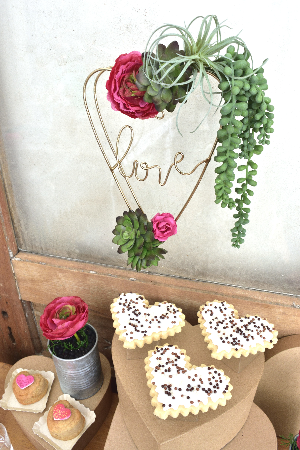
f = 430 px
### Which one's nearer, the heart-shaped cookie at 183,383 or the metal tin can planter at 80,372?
The heart-shaped cookie

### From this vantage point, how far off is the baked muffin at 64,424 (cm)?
63.0 centimeters

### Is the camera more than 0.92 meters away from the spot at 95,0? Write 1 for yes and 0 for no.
0

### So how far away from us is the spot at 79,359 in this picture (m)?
0.639 meters

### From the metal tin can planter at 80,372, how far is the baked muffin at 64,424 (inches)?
2.9 inches

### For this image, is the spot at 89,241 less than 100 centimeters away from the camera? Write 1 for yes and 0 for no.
1

